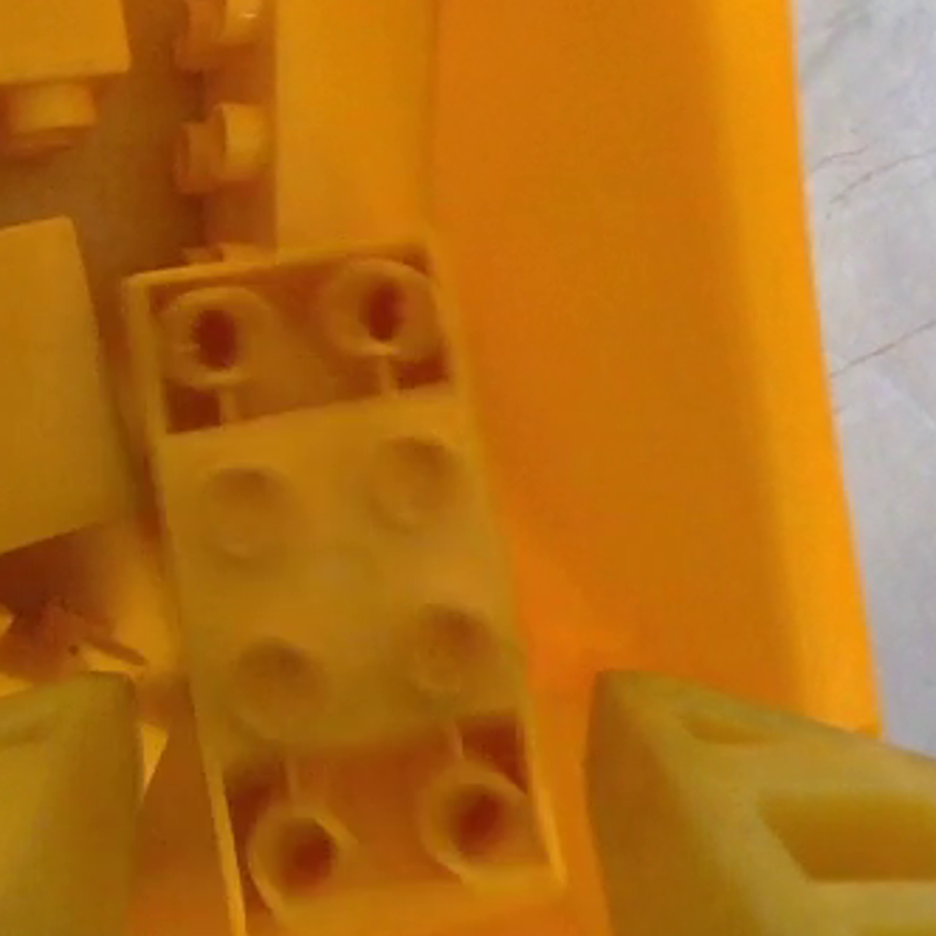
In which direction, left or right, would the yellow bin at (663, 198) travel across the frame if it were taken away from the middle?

Right

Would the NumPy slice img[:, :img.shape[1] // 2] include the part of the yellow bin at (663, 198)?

No

